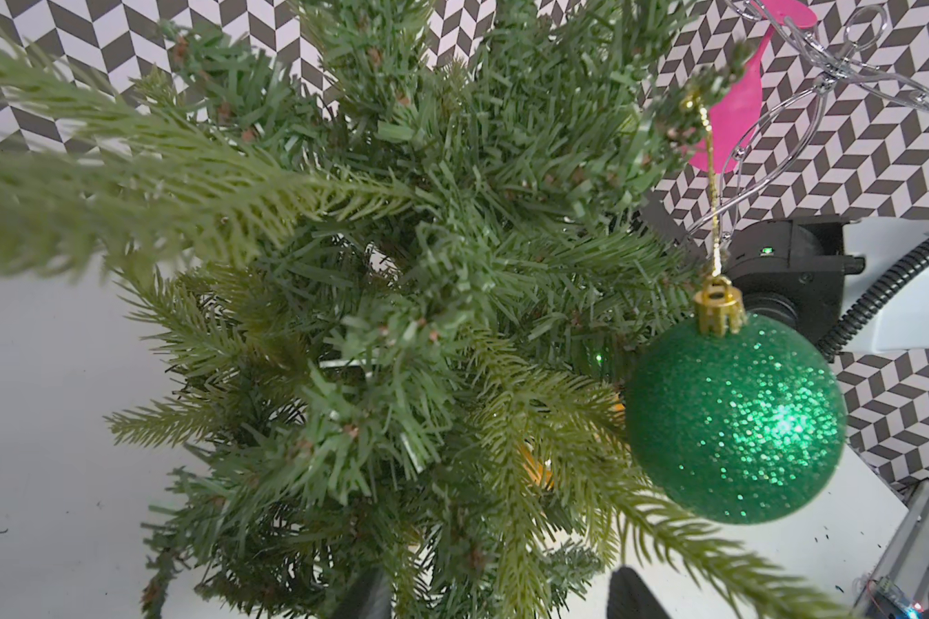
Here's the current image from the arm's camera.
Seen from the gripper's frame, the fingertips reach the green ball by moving 0.071 m right, 0.013 m up and 0.037 m forward.
